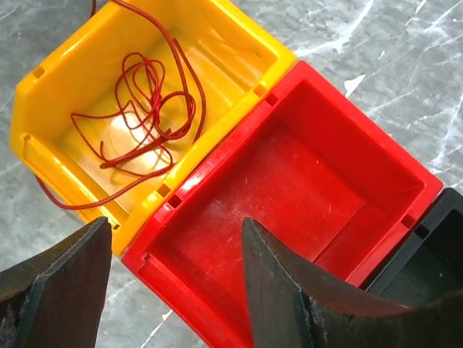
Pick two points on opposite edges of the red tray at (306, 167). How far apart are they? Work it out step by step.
True size: about 18.0 cm
Edges: (187, 322), (375, 125)
Size in pixels = sqrt((375 - 187)^2 + (322 - 125)^2) = 272 px
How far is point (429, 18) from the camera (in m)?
0.34
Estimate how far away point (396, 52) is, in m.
0.34
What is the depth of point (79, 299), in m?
0.11
